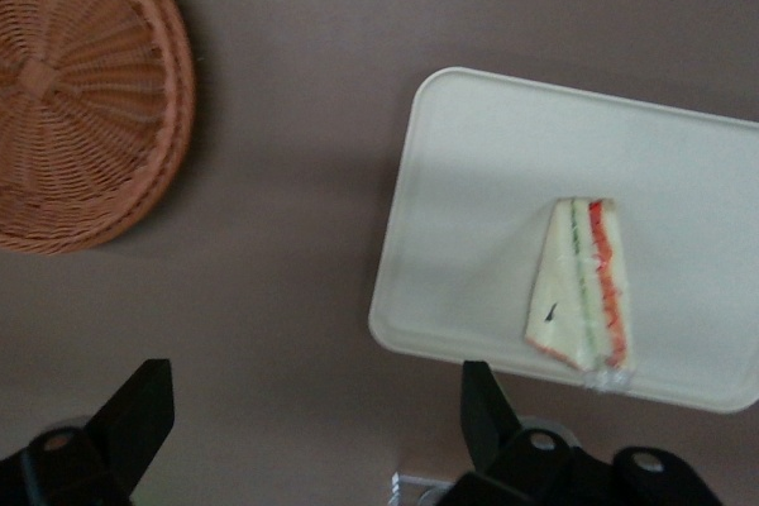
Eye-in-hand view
<question>For a student exercise: find the displacement, in the gripper frame, from the fingertips to the empty basket near (58,76). I need it in cm.</question>
<answer>left: 24.2, up: 12.2, forward: 27.8</answer>
<question>What is the Euclidean distance from the gripper fingertips to the tray near (481,190), in cm?</question>
<answer>29.5</answer>
